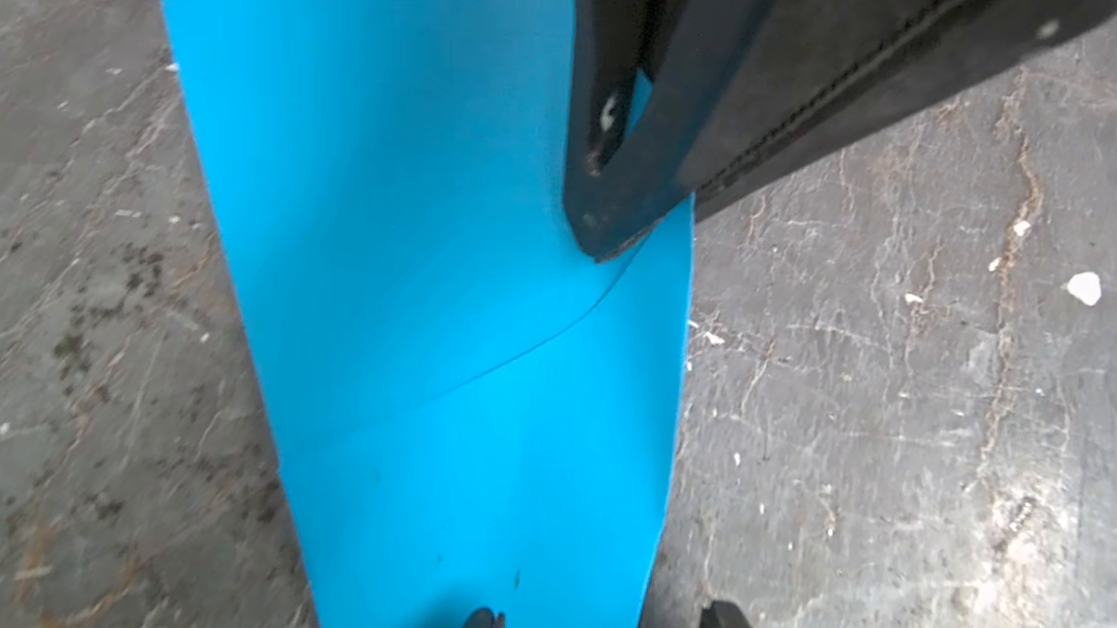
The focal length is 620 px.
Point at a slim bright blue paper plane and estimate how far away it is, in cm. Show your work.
Location: (469, 362)
Endpoints: (276, 445), (685, 341)
Span in the image = √((685 - 276)² + (445 - 341)²) = 422 px
Real span ≈ 8.5 cm
Depth = focal length · real span / span in the image = 620 · 8.5 / 422 = 12.5 cm
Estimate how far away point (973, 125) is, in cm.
15.1
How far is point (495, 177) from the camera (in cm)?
14.7
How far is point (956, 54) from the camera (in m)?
0.07
